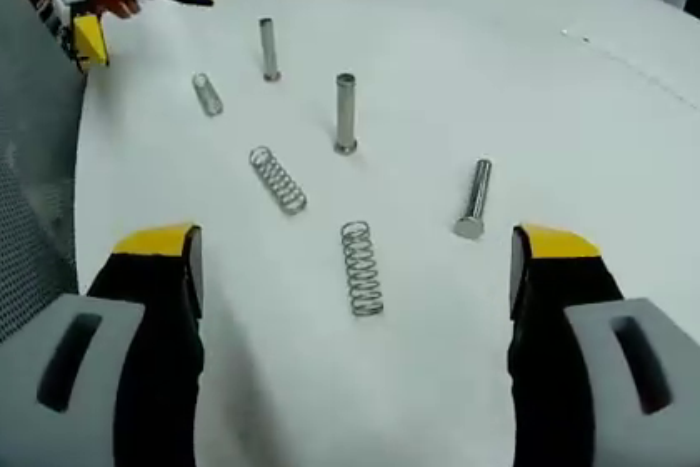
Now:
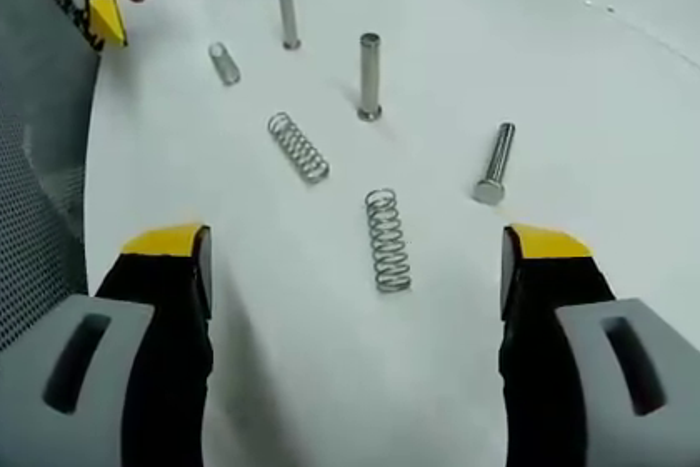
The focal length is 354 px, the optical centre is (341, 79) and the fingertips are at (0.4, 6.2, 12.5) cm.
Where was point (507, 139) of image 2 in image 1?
[484, 176]
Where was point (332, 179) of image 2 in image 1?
[309, 210]
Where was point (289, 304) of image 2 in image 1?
[270, 325]
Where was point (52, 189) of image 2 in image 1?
[40, 206]
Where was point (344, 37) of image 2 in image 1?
[323, 69]
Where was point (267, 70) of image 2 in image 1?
[248, 103]
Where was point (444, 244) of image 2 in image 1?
[425, 275]
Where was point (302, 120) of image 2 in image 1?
[281, 154]
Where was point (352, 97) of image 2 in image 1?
[330, 131]
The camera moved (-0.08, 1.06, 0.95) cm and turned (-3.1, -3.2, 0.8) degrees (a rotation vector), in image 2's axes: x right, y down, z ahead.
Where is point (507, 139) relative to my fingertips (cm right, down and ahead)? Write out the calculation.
Same point in image 1: (484, 176)
Lens distortion: too large to triangulate
Estimated depth: about 19.6 cm
Right of the camera: about 10.0 cm
Down from the camera: about 3.7 cm
From the fingertips = (right, down, depth) - fingertips = (10.0, 3.7, 19.6) - (0.4, 6.2, 12.5) = (9.6, -2.5, 7.1) cm
Would the fingertips close on that exact spot? no
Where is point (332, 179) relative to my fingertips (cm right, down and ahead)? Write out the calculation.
Same point in image 1: (309, 210)
Lens distortion: too large to triangulate
Estimated depth: about 19.2 cm
Right of the camera: about -0.5 cm
Down from the camera: about 5.6 cm
From the fingertips = (right, down, depth) - fingertips = (-0.5, 5.6, 19.2) - (0.4, 6.2, 12.5) = (-0.9, -0.6, 6.7) cm
Would the fingertips close on that exact spot? no
